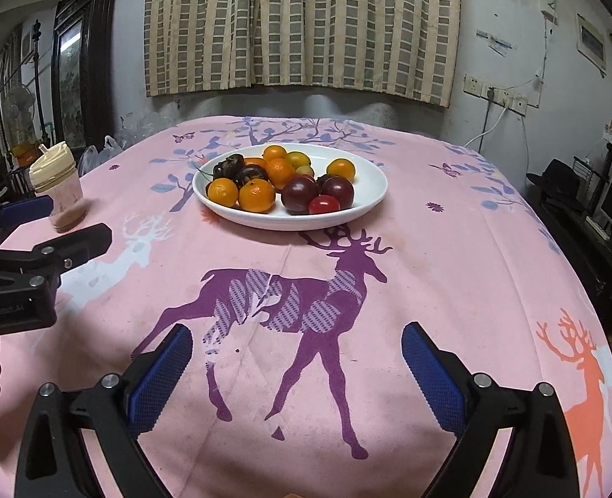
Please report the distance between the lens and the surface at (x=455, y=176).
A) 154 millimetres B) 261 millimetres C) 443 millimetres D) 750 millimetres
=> C
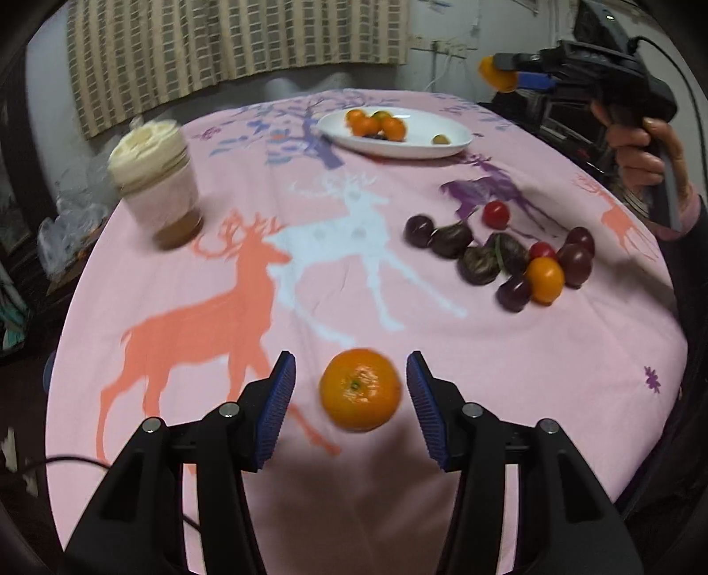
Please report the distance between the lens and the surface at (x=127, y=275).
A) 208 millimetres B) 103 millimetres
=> A
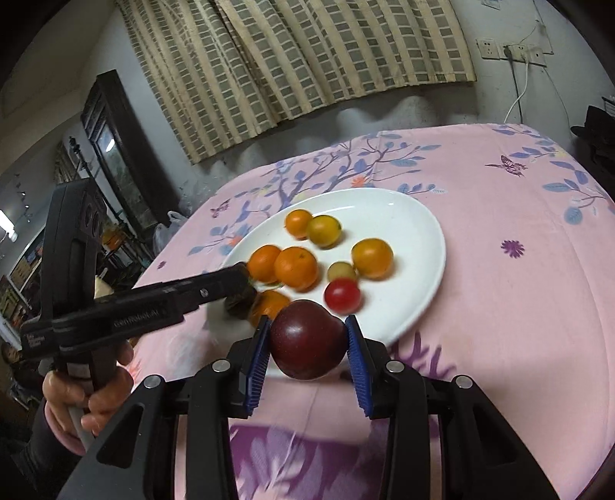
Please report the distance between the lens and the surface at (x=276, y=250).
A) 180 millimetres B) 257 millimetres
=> B
